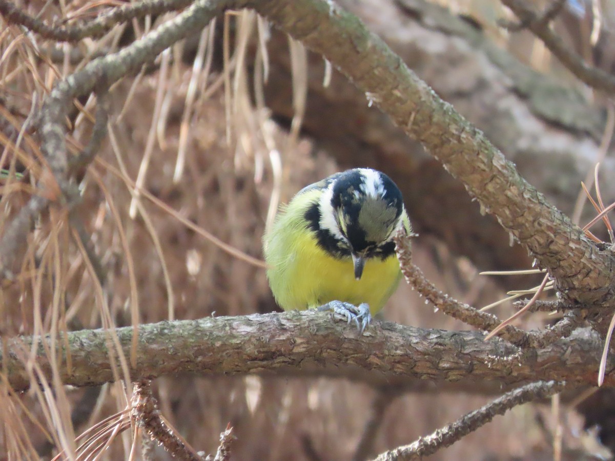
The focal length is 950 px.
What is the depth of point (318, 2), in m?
0.308
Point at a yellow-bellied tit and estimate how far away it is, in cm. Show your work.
Position in the image: (338, 246)
Opposite edges: (296, 308), (384, 173)
Span in the image = √((384 - 296)² + (308 - 173)²) = 161 px
Actual span ≈ 6.6 cm
Depth = focal length × actual span / span in the image = 950 × 6.6 / 161 = 38.9 cm
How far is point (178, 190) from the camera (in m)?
0.476
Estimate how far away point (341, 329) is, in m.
0.307
